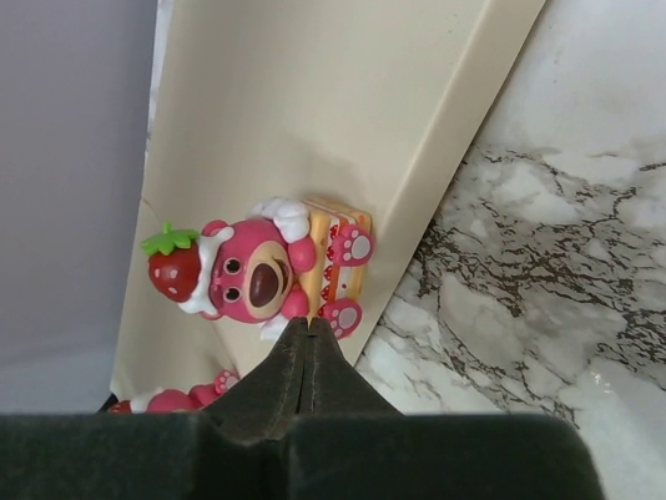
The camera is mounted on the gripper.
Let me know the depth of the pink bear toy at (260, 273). 6.2 inches
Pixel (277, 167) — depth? 8.9 inches
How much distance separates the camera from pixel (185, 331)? 13.1 inches
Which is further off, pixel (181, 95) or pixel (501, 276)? pixel (181, 95)
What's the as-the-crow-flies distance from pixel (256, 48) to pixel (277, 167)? 2.4 inches
